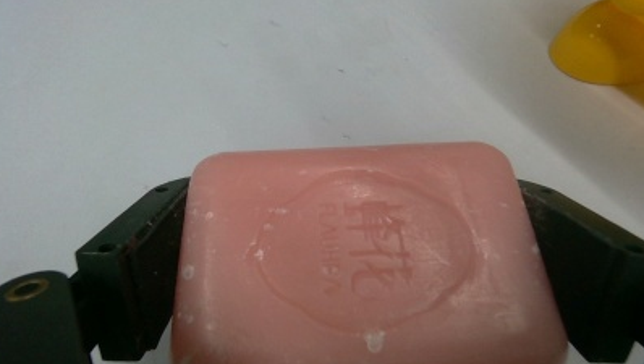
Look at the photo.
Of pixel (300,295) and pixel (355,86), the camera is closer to pixel (300,295).
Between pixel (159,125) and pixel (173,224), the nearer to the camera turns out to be pixel (173,224).
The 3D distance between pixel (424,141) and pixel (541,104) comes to 46 mm.
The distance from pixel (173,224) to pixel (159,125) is 57 mm.
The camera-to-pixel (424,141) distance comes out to 117 mm.
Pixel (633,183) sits 111 mm from the camera.
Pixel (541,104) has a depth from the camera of 125 mm.
